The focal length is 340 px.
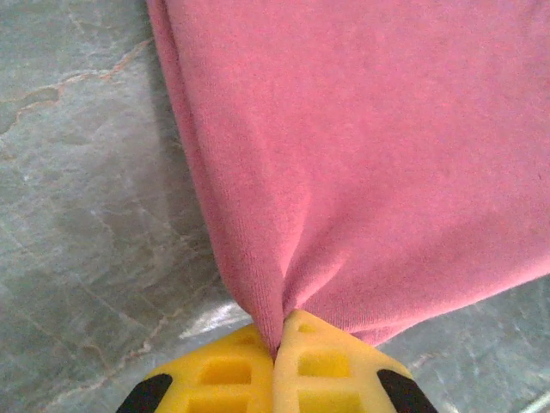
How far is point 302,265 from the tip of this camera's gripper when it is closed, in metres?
0.033

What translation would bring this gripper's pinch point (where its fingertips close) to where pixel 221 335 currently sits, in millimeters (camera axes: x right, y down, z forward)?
(-20, 14, 34)

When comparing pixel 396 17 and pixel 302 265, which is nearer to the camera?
pixel 302 265

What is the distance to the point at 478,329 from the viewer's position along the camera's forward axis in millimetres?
193

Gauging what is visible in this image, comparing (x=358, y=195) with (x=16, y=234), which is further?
(x=358, y=195)

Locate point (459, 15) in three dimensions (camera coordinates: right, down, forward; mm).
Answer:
(94, -96, 168)

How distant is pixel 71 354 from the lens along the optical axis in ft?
0.351

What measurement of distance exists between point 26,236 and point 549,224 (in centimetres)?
23.7

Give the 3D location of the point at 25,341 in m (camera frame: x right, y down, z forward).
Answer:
(-0.074, 0.041, 0.101)

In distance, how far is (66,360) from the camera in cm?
10.6

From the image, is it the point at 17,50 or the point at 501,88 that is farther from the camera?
the point at 501,88

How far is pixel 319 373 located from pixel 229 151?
0.073 metres

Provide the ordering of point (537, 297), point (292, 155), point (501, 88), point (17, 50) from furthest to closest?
point (537, 297)
point (501, 88)
point (292, 155)
point (17, 50)

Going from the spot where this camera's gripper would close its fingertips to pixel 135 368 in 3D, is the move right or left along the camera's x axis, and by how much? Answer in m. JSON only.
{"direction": "left", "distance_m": 0.048}

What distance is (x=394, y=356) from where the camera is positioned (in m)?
0.165

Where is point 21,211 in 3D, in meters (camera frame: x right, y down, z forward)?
(-0.074, 0.001, 0.100)

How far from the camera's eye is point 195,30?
0.369 feet

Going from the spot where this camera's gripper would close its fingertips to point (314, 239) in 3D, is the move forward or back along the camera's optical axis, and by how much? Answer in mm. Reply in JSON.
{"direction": "forward", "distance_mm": 35}

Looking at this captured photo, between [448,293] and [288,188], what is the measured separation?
8.9cm

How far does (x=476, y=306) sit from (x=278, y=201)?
147 millimetres

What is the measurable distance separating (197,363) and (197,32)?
0.332ft

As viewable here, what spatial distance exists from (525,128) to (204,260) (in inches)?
7.32

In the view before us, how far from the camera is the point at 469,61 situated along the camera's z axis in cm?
17.1

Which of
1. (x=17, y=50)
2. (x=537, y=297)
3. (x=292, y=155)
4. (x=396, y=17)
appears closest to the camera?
(x=17, y=50)

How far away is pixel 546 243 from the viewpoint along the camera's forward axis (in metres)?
0.176

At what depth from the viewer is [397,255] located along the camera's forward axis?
5.73 inches

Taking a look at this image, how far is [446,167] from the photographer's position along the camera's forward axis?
162mm
